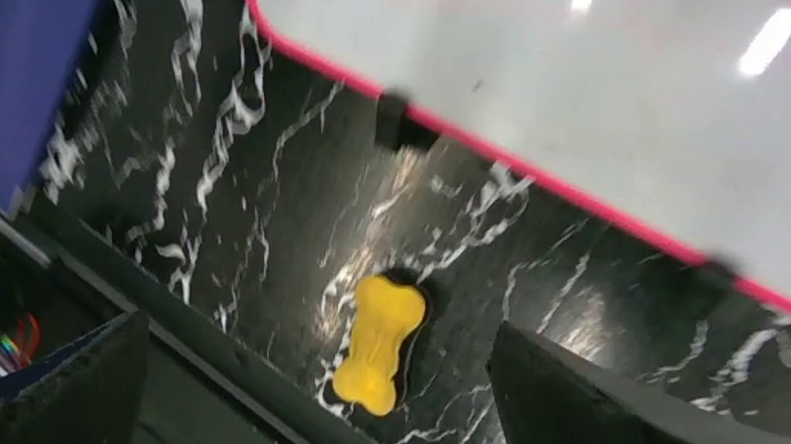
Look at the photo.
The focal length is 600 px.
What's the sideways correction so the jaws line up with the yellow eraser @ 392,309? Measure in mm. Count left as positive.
-39
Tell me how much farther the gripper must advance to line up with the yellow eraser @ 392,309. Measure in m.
0.10
